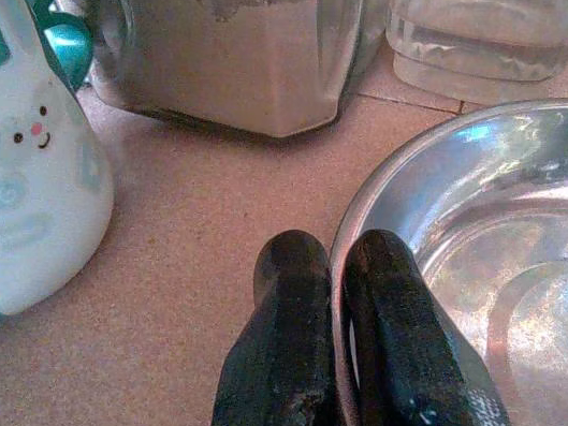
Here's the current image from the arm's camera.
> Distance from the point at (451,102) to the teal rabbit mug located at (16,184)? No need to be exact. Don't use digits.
Seventeen centimetres
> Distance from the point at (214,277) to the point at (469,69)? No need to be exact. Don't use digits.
Fourteen centimetres
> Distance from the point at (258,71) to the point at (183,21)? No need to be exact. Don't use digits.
Three centimetres
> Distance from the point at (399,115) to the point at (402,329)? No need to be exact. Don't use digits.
Fourteen centimetres
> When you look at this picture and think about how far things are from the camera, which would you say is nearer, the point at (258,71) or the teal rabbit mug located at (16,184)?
The teal rabbit mug located at (16,184)
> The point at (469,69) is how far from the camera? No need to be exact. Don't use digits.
Eighteen centimetres
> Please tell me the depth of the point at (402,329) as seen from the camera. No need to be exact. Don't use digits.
Seven centimetres
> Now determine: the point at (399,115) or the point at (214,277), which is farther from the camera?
The point at (399,115)
